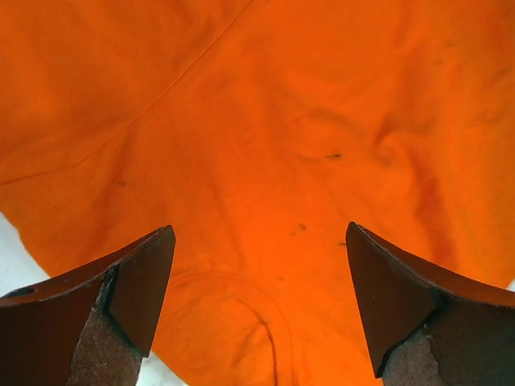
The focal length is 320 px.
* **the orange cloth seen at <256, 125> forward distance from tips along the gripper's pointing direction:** 9.3cm
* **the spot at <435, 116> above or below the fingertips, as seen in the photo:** above
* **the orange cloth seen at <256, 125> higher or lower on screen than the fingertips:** higher
